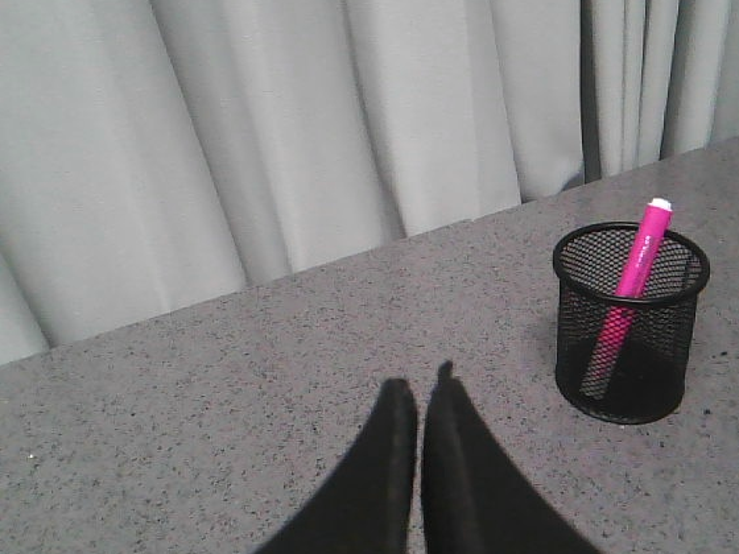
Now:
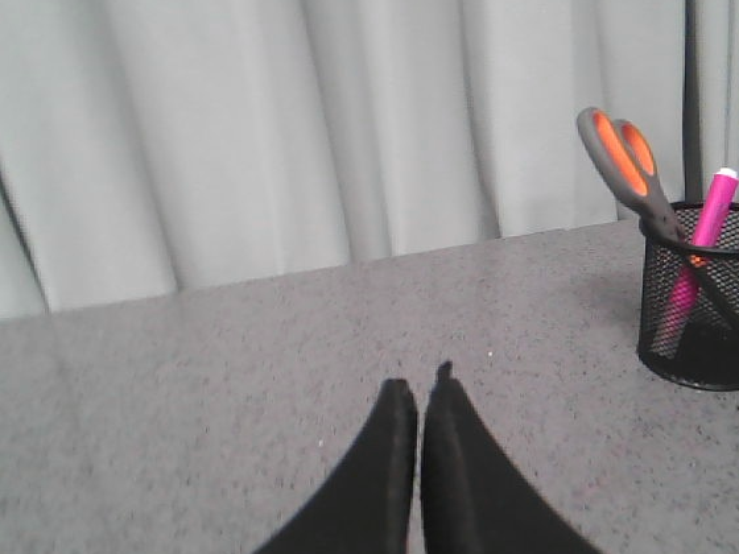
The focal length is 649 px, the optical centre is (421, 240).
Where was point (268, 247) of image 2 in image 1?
[148, 285]
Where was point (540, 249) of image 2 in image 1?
[448, 250]
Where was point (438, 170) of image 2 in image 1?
[333, 178]
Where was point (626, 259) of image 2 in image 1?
[535, 255]
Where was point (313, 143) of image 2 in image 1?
[185, 169]
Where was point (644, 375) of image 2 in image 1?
[568, 412]
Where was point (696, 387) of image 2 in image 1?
[619, 422]
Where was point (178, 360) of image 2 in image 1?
[59, 453]
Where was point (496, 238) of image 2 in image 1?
[401, 236]
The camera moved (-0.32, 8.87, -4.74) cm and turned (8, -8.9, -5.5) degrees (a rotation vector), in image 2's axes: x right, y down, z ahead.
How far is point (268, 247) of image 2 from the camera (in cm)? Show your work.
Same point in image 1: (148, 285)
Lens distortion: small
With the camera's turn undone = (148, 285) rotated by (-8, 8.9, 5.5) degrees = (250, 352)
Shift in y = 352 - 247 = 105 px
Pixels from centre = 352 - 240 = 112 px
Depth = (focal length × move down - pixels from centre × move ahead) / shift = (649 × 8.87 - 112 × (-4.74)) / 105 = (5756.63 - (-530.88)) / 105 = 6287.51 / 105 = 59.9 cm
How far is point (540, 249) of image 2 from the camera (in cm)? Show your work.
Same point in image 1: (448, 250)
Lens distortion: small
With the camera's turn undone = (448, 250) rotated by (-8, 8.9, 5.5) degrees = (546, 350)
Shift in y = 350 - 249 = 101 px
Pixels from centre = 350 - 240 = 110 px
Depth = (focal length × move down - pixels from centre × move ahead) / shift = (649 × 8.87 - 110 × (-4.74)) / 101 = (5756.63 - (-521.4)) / 101 = 6278.03 / 101 = 62.2 cm
